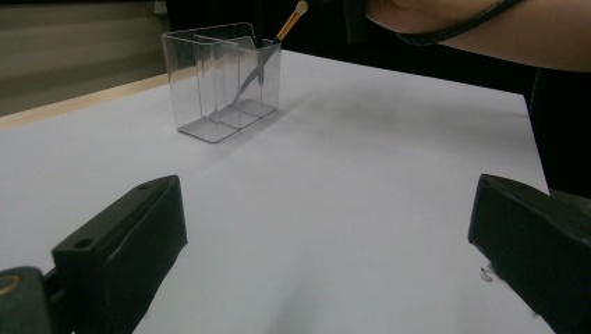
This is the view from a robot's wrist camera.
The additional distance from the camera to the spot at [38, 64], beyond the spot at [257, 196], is 97.9 cm.
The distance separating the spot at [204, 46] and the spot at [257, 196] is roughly 14.4 cm.
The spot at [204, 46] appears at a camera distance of 27.2 cm.
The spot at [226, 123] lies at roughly 32.2 cm from the camera.
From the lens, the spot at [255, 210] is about 23.4 cm away.
